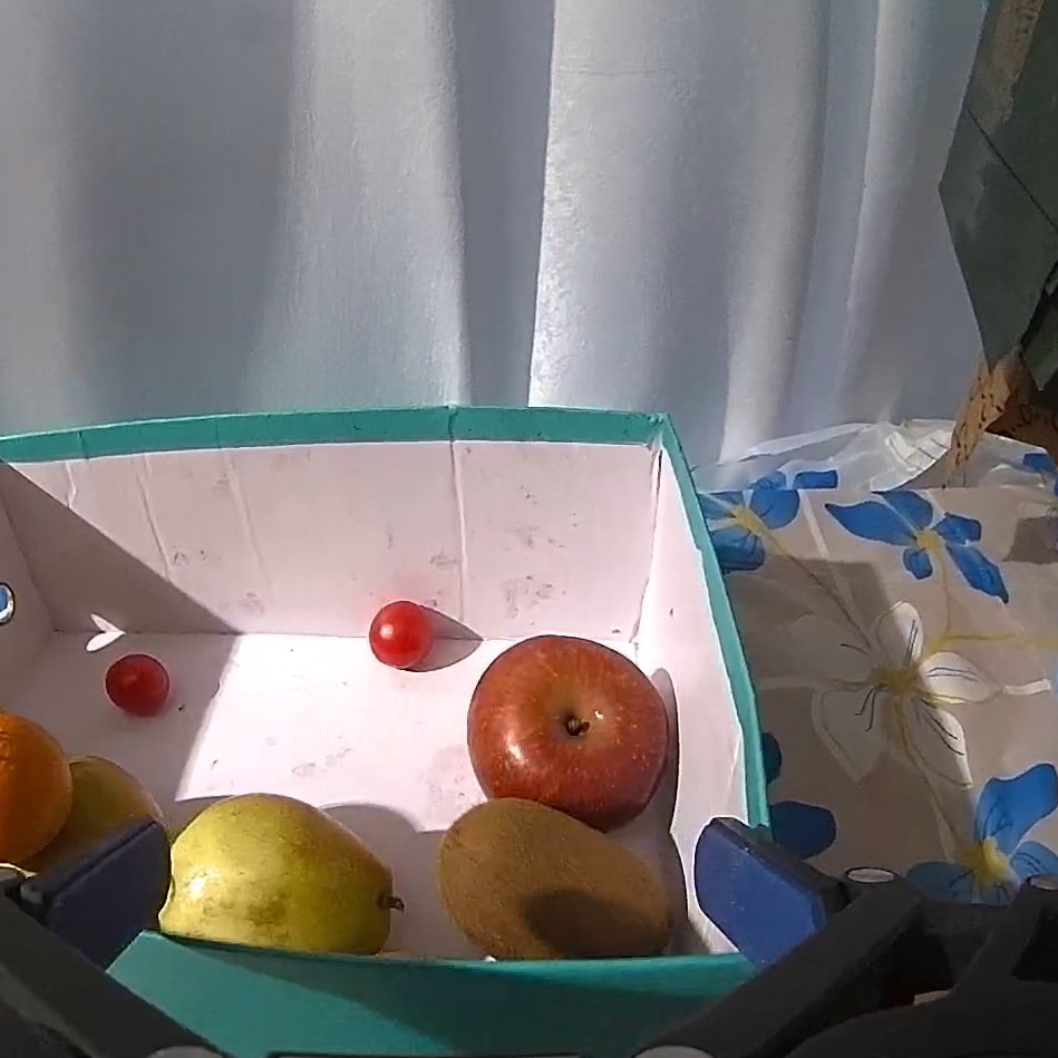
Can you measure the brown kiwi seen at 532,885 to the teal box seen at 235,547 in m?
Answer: 0.191
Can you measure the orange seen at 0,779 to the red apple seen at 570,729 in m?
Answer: 0.166
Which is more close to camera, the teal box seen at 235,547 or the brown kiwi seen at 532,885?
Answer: brown kiwi
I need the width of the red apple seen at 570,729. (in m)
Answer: 0.065
